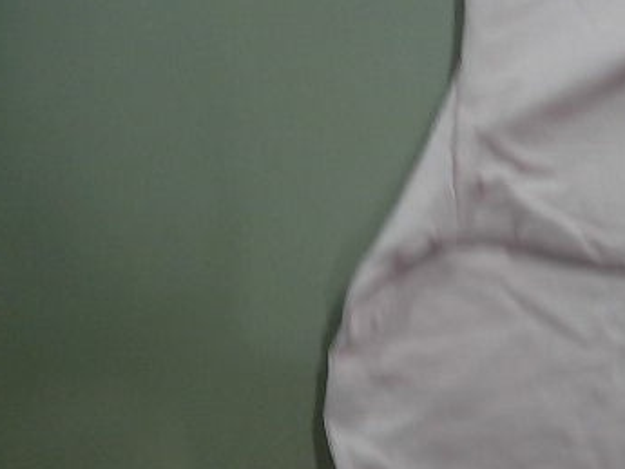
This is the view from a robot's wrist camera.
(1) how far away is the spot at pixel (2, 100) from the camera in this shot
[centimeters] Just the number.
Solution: 32.4
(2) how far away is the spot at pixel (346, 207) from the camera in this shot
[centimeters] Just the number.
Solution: 30.8
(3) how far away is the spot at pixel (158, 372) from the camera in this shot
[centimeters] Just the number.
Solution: 29.9
